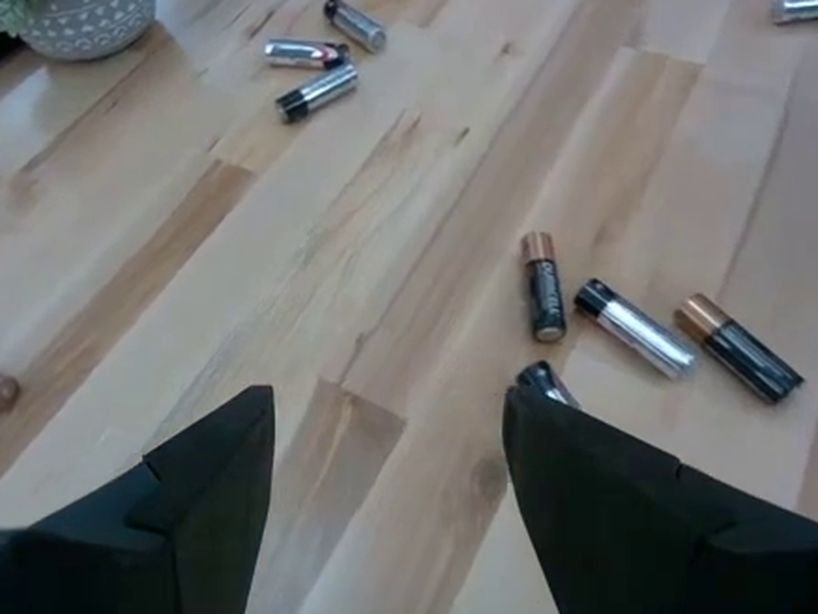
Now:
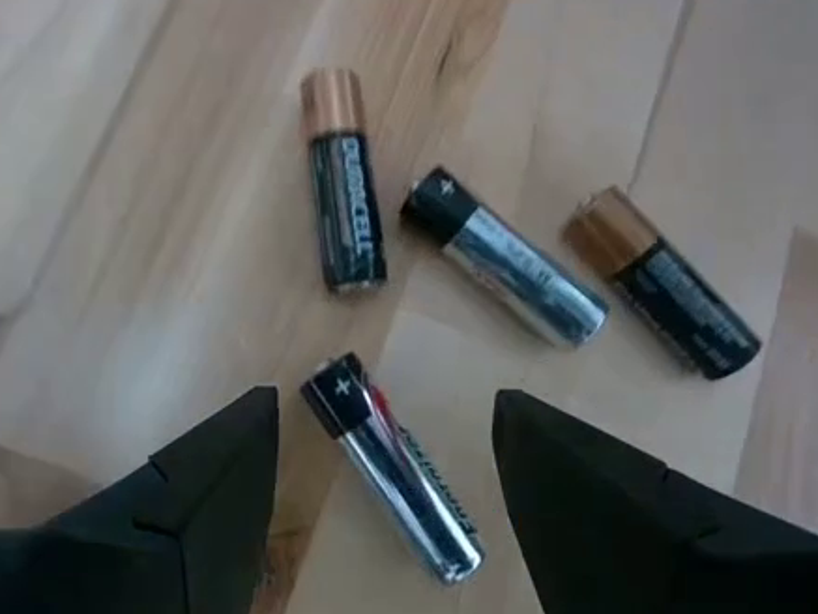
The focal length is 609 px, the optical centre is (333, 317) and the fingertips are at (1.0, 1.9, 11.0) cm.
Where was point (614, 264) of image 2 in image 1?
[704, 333]
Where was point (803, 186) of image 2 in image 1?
out of view
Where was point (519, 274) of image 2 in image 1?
[640, 332]
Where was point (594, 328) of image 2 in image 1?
[686, 364]
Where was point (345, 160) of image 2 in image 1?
[544, 271]
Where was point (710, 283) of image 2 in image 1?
[763, 343]
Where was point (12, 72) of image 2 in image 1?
[377, 229]
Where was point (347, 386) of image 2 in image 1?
[543, 373]
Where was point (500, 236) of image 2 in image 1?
[629, 312]
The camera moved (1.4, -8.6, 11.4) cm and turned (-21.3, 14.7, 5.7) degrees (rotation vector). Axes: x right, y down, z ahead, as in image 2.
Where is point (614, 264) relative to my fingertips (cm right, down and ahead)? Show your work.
In image 1: (704, 333)
Lens distortion: small
With the camera's turn undone = (704, 333) rotated by (21.3, -14.7, -5.7) degrees = (520, 80)
Disparity in y = 80 - 264 = -184 px
Pixels from centre = 80 - 317 = -237 px
Depth = (focal length × move down - pixels from centre × move ahead) / disparity = (609 × (-8.6) - (-237) × 11.4) / (-184) = (-5237.4 - (-2701.8)) / (-184) = -2535.6 / (-184) = 13.8 cm
Right of the camera = (x - centre x) × depth / focal length = (614 - 333) × 13.8 / 609 = 6.4 cm
Down from the camera = (y - centre y) × depth / focal length = (264 - 317) × 13.8 / 609 = -1.2 cm
Offset = (right, down, depth) - fingertips = (6.4, -1.2, 13.8) - (1.0, 1.9, 11.0) = (5.4, -3.1, 2.8) cm
Between the fingers? no
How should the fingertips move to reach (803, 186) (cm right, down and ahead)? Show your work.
In image 1: out of view, so can't triangulate
Estimated depth ≈ 15.7 cm
Right of the camera ≈ 12.3 cm
Down from the camera ≈ -3.4 cm
Offset = (right, down, depth) - fingertips = (12.3, -3.4, 15.7) - (1.0, 1.9, 11.0) = (11.3, -5.3, 4.7) cm
Between the fingers? no
